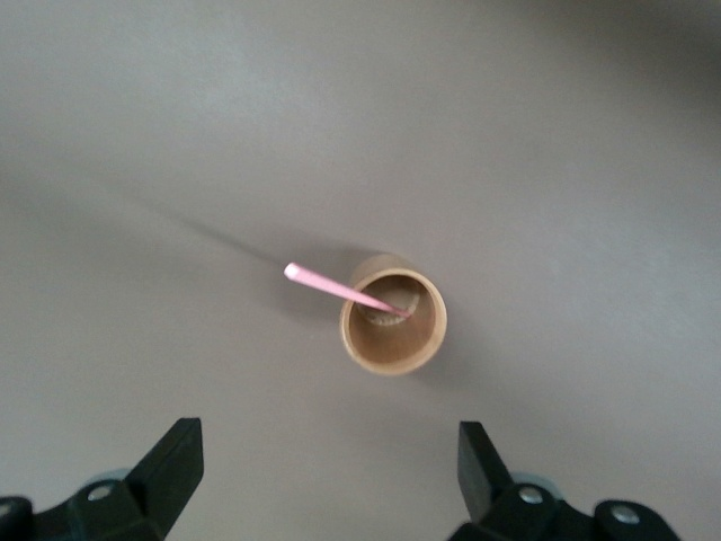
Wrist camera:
In the OpenGL convention, where the camera looks down the negative z axis, which object has the more negative z value, the pink chopstick at (296,273) or the tan-brown cup at (389,344)?

The tan-brown cup

Adding atmospheric haze in post, where far objects fade toward gray, which of the tan-brown cup at (389,344) or the pink chopstick at (296,273) would keep more of its original color?

The pink chopstick

